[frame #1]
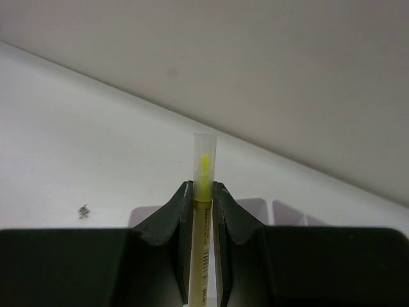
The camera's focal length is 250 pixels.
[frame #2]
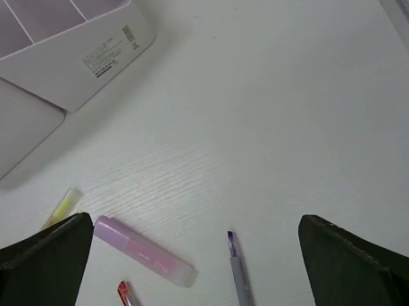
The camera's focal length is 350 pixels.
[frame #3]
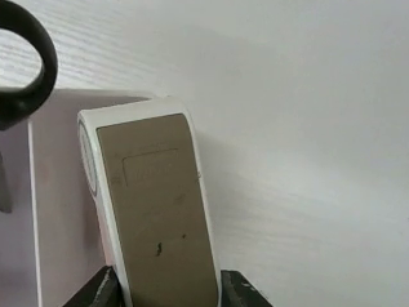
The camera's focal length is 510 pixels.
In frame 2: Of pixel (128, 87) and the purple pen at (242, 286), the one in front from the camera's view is the purple pen at (242, 286).
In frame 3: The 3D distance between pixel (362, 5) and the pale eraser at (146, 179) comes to 191 mm.
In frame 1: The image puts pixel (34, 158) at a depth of 400 mm.
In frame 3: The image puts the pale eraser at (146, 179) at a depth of 135 mm.
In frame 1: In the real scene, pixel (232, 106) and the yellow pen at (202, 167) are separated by 331 mm, point to point.
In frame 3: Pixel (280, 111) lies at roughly 275 mm from the camera.
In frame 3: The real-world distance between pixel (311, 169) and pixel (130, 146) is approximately 160 mm.
